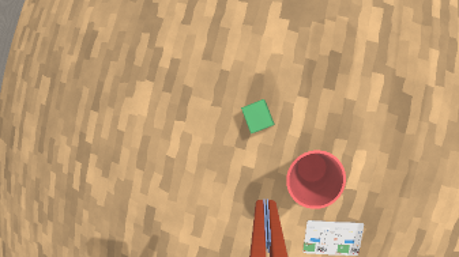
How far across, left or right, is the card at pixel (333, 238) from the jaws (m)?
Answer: 0.120 m right.
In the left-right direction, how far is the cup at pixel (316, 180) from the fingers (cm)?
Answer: 9.0 cm right.
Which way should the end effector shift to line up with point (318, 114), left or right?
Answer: Right.
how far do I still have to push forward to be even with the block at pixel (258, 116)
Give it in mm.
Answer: 247 mm.
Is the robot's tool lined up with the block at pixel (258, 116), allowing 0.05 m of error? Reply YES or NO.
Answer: NO.
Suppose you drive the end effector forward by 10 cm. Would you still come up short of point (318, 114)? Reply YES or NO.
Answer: YES.
